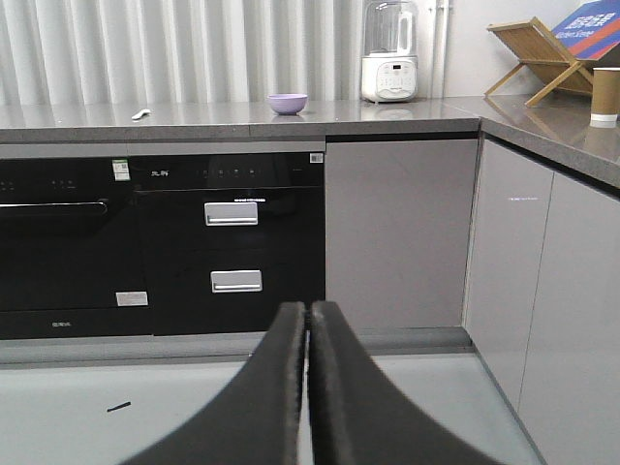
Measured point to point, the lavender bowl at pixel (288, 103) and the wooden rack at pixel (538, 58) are 3.0 feet apart.
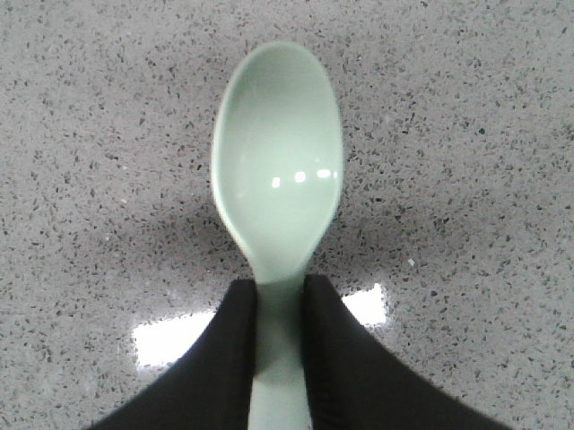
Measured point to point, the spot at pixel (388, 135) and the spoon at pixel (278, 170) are 0.4 feet apart.
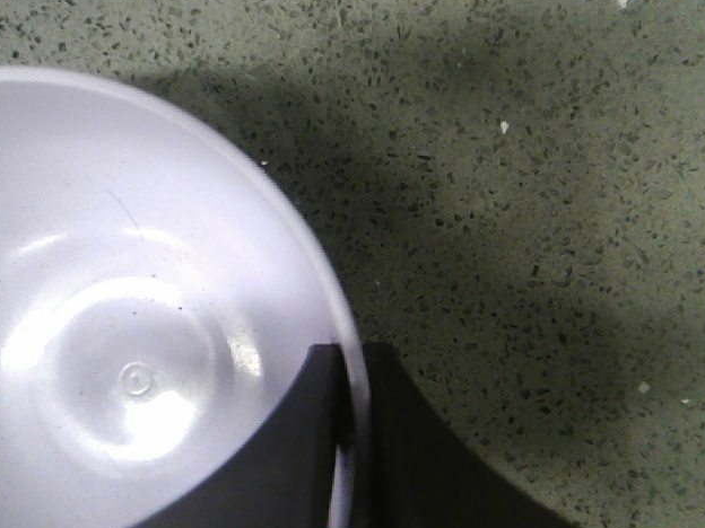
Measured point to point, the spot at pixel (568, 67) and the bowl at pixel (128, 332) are 0.5 feet apart.
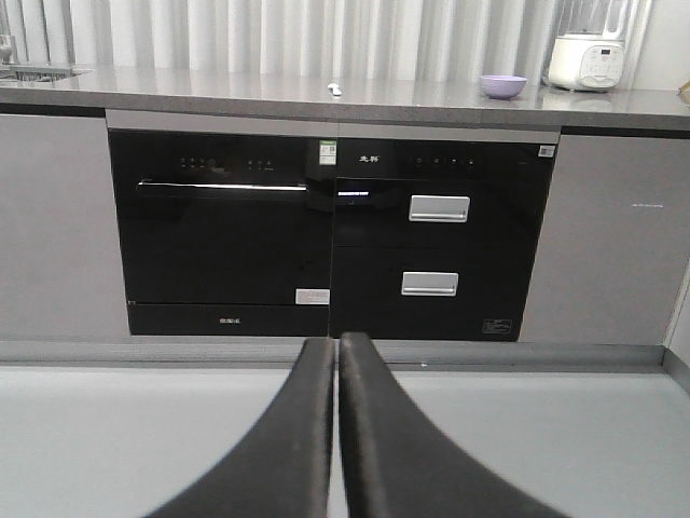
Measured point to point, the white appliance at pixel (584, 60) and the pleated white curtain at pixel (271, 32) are 3.5 feet apart.
